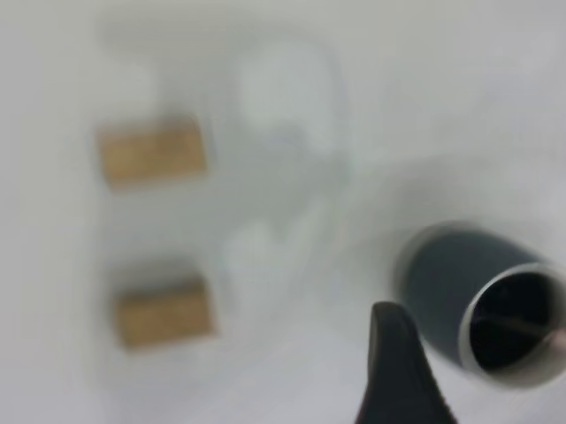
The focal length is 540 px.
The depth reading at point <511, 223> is 403 mm.
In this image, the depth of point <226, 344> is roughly 384 mm.
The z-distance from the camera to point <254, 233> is 371 mm.
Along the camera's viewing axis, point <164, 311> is 339 mm out.
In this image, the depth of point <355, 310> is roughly 394 mm.
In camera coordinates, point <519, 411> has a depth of 435 mm.
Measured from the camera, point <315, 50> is 353 mm away.
